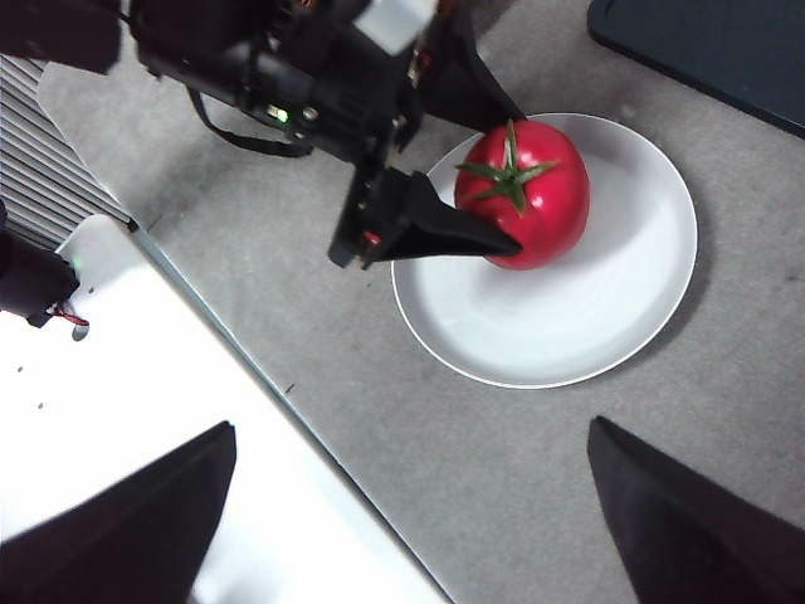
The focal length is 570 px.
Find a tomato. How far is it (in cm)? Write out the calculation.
Position in the image: (523, 183)
Opposite edges: (489, 133), (563, 254)
Size in pixels = √((563 - 489)² + (254 - 133)²) = 142 px
Actual size ≈ 7.8 cm
Depth = focal length · actual size / size in pixels = 570 · 7.8 / 142 = 31.3 cm
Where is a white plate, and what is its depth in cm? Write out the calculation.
Position in the image: (551, 326)
Opposite edges: (457, 371), (662, 152)
Size in pixels = √((662 - 457)² + (371 - 152)²) = 300 px
Actual size ≈ 18.0 cm
Depth = focal length · actual size / size in pixels = 570 · 18.0 / 300 = 34.2 cm
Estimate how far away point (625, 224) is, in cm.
34.8
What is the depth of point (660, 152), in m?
0.342
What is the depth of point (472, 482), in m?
0.334
